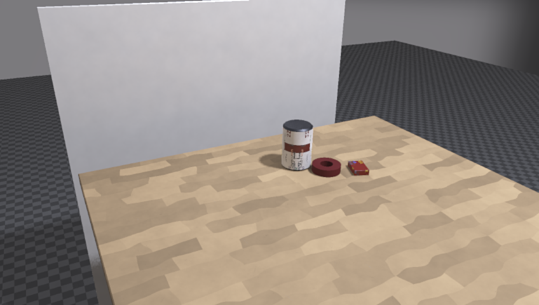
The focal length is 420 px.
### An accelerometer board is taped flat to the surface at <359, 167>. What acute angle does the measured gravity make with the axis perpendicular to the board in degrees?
~1°

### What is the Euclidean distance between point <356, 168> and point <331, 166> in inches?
~2.5 inches

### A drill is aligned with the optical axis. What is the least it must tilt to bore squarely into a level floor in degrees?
~65°

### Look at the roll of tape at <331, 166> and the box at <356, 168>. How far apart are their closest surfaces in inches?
~1.0 inches

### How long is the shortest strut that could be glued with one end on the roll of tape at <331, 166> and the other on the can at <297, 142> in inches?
~0.2 inches

